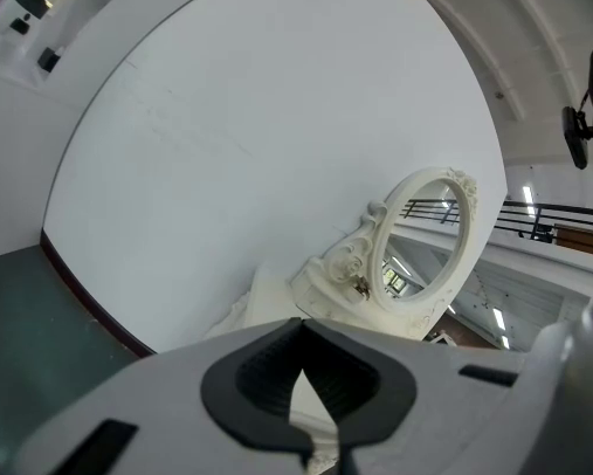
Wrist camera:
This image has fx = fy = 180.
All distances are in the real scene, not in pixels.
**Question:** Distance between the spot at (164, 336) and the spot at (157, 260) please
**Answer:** 33.4 cm

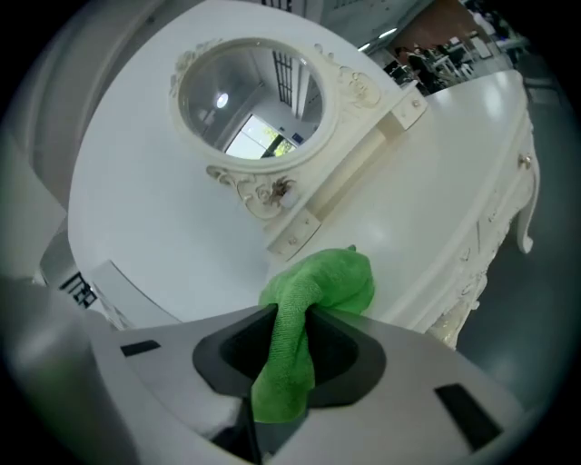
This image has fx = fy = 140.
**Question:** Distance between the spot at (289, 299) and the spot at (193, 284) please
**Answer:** 85.6 cm

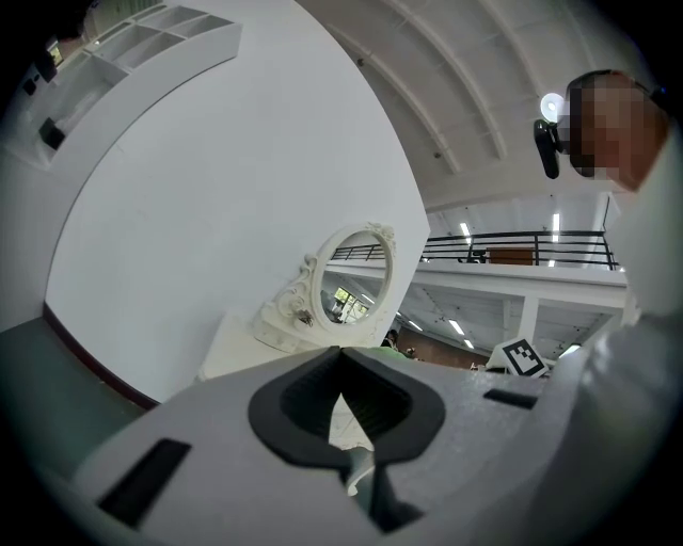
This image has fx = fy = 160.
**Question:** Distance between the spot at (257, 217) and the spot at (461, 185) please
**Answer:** 573.3 cm

